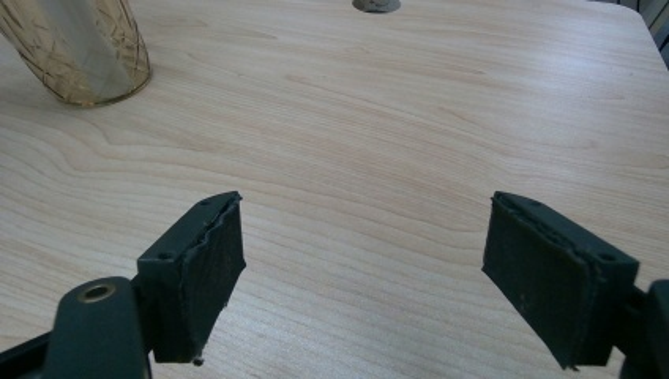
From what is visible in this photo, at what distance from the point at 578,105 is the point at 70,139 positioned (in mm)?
339

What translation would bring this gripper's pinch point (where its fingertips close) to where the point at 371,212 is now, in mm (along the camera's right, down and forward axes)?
(11, 3, 66)

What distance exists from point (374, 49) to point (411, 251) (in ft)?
0.625

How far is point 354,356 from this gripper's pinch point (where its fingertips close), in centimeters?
6.1

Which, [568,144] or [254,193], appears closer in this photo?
[254,193]

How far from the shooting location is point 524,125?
223 millimetres

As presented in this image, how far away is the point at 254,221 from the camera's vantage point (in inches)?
6.89

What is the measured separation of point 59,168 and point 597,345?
254mm

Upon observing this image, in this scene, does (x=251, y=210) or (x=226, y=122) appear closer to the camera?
(x=251, y=210)

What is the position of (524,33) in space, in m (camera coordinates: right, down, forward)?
(0.171, -0.140, 0.303)

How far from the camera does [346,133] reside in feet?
0.715

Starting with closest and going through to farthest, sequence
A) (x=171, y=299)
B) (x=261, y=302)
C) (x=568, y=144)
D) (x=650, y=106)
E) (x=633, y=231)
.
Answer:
1. (x=171, y=299)
2. (x=261, y=302)
3. (x=633, y=231)
4. (x=568, y=144)
5. (x=650, y=106)

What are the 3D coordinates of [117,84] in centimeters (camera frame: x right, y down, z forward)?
(-14.8, -7.3, 23.3)

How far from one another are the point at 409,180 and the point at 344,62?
13.0cm

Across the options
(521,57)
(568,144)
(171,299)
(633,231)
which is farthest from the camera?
(521,57)

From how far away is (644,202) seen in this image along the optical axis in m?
0.182

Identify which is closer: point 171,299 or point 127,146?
point 171,299

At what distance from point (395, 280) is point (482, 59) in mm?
211

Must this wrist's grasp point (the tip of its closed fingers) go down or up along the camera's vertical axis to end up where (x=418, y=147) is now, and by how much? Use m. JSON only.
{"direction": "up", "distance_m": 0.034}

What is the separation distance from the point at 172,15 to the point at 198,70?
11.0 centimetres

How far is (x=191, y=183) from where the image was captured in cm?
19.2

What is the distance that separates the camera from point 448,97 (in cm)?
24.2

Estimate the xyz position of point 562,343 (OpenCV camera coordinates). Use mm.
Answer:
(47, 31, 69)

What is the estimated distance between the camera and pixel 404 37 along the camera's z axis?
11.75 inches

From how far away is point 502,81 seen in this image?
255mm

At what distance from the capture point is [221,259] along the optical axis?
0.277 feet

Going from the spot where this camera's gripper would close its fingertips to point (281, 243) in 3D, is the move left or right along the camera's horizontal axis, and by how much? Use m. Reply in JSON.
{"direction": "left", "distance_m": 0.034}
